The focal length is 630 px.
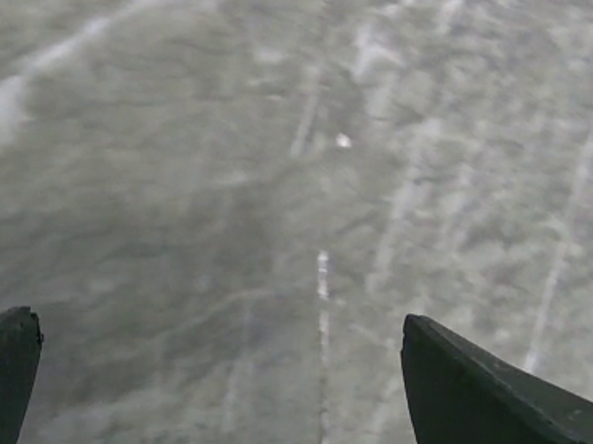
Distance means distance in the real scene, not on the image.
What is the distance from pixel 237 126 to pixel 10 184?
0.255 ft

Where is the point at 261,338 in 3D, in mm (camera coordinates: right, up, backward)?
(-13, -42, -227)

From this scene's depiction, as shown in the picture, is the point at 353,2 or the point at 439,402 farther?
the point at 353,2

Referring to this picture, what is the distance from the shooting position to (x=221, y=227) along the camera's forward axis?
216 mm

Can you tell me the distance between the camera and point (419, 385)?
13.5 cm

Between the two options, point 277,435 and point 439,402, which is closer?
point 439,402

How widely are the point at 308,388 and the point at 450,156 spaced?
0.114 meters

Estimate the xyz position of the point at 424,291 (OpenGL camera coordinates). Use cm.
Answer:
(5.3, -3.0, -26.9)

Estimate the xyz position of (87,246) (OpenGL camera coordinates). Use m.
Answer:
(-0.065, -0.008, -0.192)

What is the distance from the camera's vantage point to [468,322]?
28.3 cm

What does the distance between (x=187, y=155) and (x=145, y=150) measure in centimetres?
1.5

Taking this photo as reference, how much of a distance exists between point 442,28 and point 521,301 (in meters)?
0.130

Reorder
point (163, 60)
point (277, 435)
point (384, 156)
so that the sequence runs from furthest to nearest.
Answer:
point (384, 156) → point (277, 435) → point (163, 60)

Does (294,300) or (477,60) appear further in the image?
(477,60)

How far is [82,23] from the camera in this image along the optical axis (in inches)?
7.43

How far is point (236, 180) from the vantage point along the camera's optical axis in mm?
219

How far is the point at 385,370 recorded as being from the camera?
0.849 ft

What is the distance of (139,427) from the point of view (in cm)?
20.3

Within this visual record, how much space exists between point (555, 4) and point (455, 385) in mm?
250

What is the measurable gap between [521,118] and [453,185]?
5.1 centimetres

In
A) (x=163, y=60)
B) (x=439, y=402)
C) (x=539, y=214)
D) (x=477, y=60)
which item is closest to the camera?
(x=439, y=402)

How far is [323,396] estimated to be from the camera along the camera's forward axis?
24.3 cm

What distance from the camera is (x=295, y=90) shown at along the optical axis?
231mm
